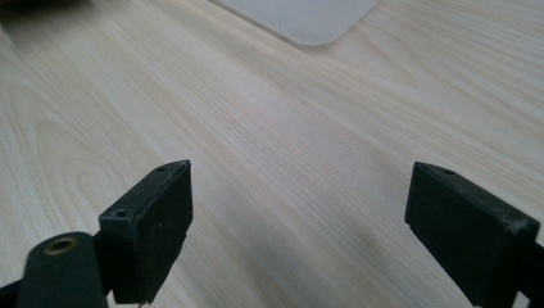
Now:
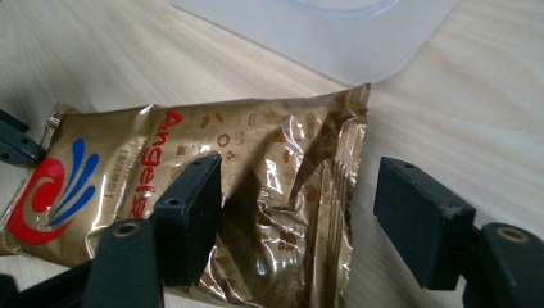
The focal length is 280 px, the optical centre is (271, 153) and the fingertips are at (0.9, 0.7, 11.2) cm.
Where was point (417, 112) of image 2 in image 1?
[346, 69]
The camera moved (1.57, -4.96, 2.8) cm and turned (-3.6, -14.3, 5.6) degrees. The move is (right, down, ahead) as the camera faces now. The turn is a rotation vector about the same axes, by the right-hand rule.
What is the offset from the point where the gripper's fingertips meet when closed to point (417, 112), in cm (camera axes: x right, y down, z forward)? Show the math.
In image 1: (346, 69)
Lens distortion: small
Without the rotation = (346, 69) rotated by (3.6, 14.3, -5.6) degrees = (420, 28)
Disparity in y = 28 - 112 = -84 px
Pixels from centre = 28 - 153 = -125 px
Depth = (focal length * move down - pixels from centre * move ahead) / disparity = (280 * (-4.96) - (-125) * 2.8) / (-84) = (-1388.8 - (-350)) / (-84) = -1038.8 / (-84) = 12.4 cm
Right of the camera = (x - centre x) * depth / focal length = (417 - 271) * 12.4 / 280 = 6.5 cm
Down from the camera = (y - centre y) * depth / focal length = (112 - 153) * 12.4 / 280 = -1.8 cm
Offset = (right, down, depth) - fingertips = (6.5, -1.8, 12.4) - (0.9, 0.7, 11.2) = (5.6, -2.5, 1.2) cm
Between the fingers? no
